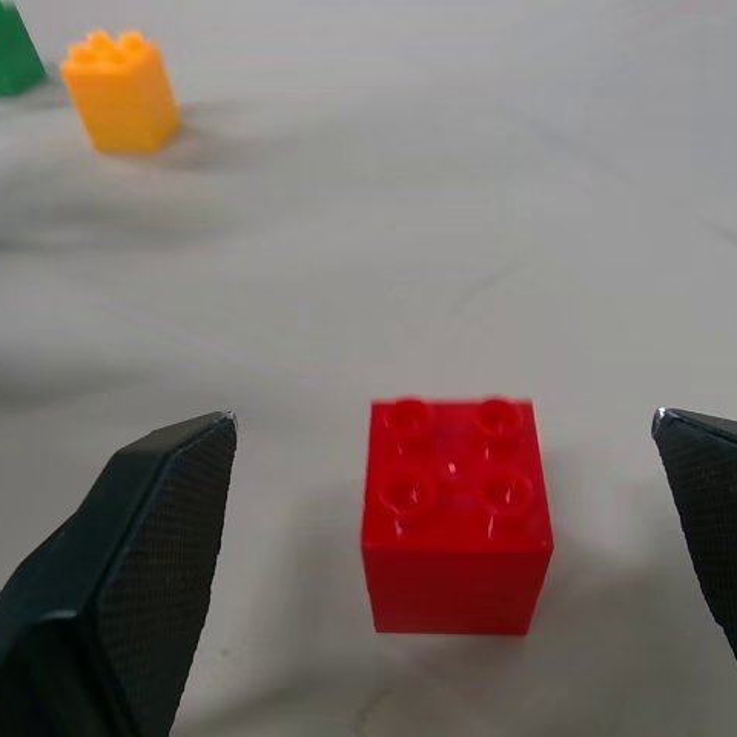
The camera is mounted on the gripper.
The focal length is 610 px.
Input: Sweeping your gaze from the left side of the picture, which of the yellow-orange cube at (125, 92) or the red cube at (456, 512) would you notice later?
Output: the red cube
Input: For which would a laser rangefinder at the camera measure a longer light flight time: the red cube at (456, 512) or the yellow-orange cube at (125, 92)?
Output: the yellow-orange cube
Input: Would the NumPy slice img[:, img.shape[1] // 2:] include the yellow-orange cube at (125, 92)?
Output: no
